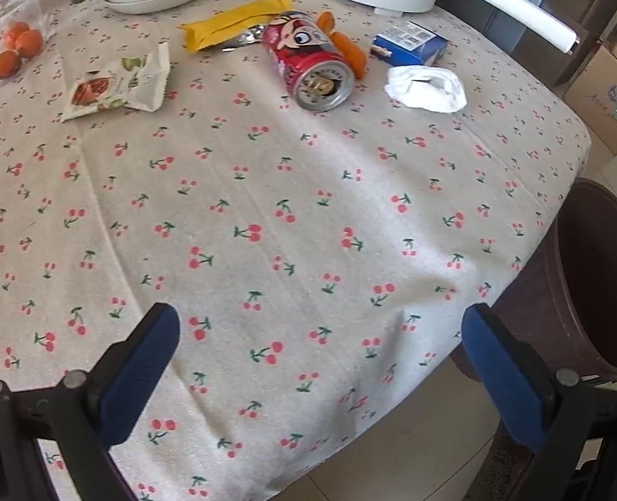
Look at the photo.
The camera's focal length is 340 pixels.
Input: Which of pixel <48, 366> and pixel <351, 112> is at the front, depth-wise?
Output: Pretty sure it's pixel <48, 366>.
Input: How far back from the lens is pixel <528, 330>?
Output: It's roughly 31.6 centimeters from the lens.
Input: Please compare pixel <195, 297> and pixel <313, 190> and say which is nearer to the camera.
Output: Pixel <195, 297> is in front.
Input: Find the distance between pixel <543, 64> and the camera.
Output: That's 61.6 centimeters.
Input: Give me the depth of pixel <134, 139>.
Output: Somewhere near 22.8 centimeters.
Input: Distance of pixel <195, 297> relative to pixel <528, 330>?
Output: roughly 34.4 centimeters
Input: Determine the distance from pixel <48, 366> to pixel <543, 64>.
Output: It comes to 105.0 centimeters.
